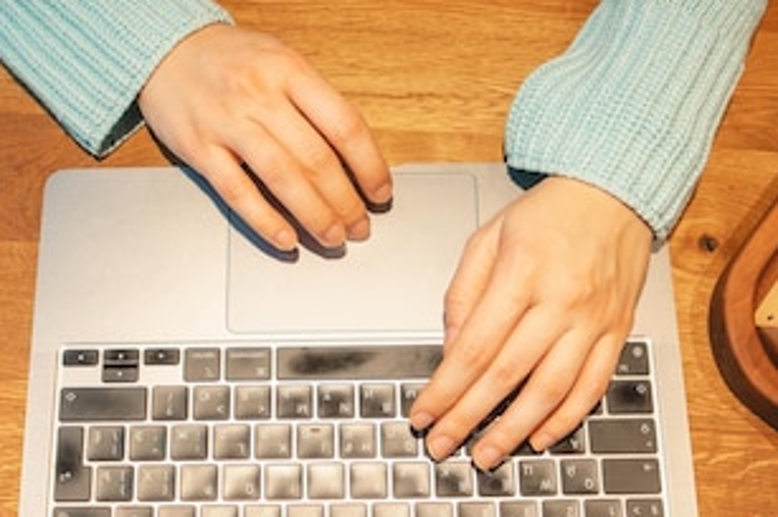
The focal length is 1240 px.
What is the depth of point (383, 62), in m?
0.58
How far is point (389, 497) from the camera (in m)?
0.51
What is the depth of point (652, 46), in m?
0.53
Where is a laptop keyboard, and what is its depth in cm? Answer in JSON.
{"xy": [333, 467], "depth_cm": 50.7}
